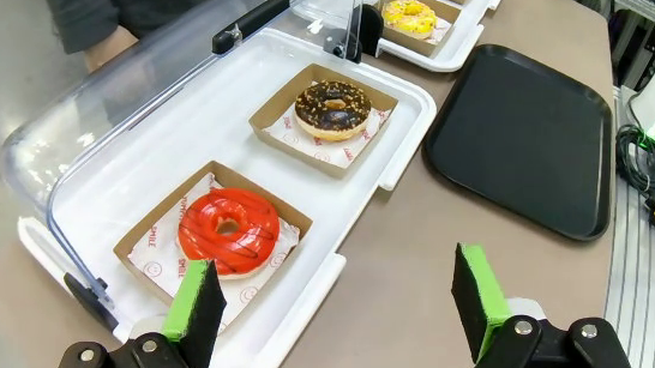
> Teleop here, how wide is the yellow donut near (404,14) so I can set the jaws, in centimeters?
8.9 centimeters
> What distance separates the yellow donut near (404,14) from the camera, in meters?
0.701 meters
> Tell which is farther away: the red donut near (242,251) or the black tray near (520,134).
The black tray
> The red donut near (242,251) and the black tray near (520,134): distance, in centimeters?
41.7 centimeters
